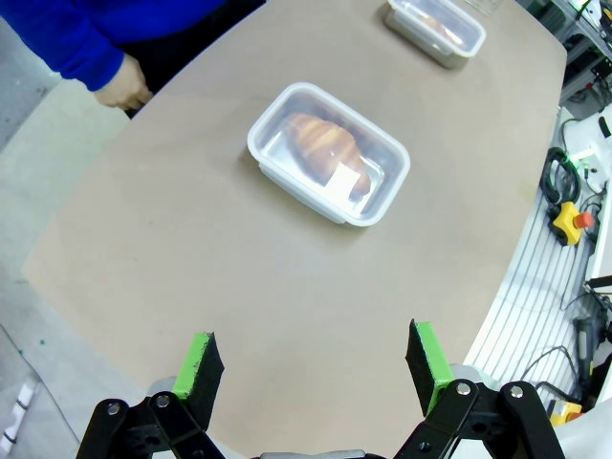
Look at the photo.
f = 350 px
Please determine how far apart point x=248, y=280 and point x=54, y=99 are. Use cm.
165.0 cm
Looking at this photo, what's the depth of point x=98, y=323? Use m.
0.383 m
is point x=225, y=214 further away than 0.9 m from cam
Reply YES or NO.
NO
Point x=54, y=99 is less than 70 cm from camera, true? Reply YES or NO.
NO
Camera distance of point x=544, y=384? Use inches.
23.5 in
